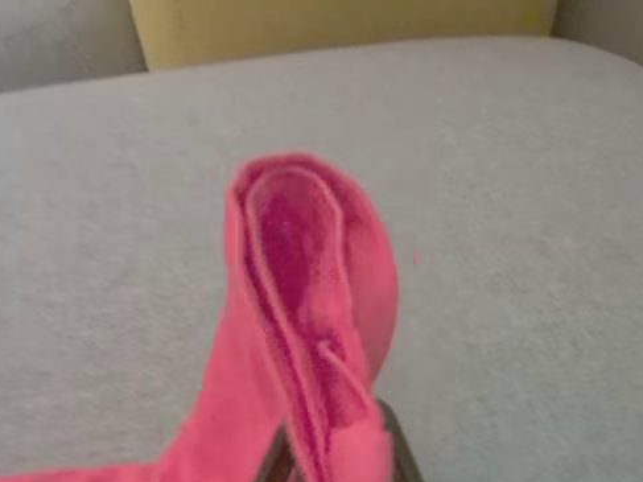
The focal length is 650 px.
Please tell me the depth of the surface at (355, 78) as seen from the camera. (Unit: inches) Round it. 14 in, roughly.
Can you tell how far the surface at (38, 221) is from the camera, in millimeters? Its depth is about 257 mm.
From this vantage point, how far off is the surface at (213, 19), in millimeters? That's 460 mm.
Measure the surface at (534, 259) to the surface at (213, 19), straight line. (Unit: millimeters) I'd say 303 mm.
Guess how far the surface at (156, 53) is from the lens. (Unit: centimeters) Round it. Estimated at 51 cm.
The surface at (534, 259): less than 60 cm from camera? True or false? True
